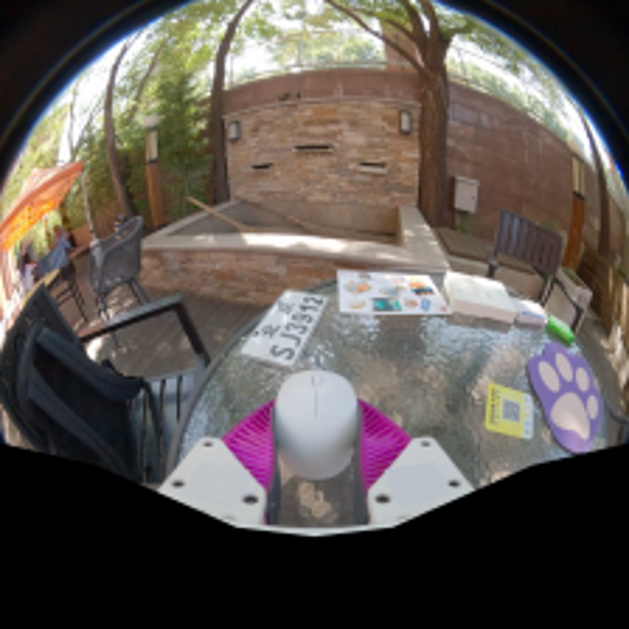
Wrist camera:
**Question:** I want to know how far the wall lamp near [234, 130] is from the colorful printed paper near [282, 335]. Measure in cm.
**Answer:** approx. 350.7 cm

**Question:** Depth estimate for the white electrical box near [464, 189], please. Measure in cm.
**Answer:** approx. 234.6 cm

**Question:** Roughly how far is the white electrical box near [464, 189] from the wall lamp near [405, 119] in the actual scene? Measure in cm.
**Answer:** approx. 113.5 cm

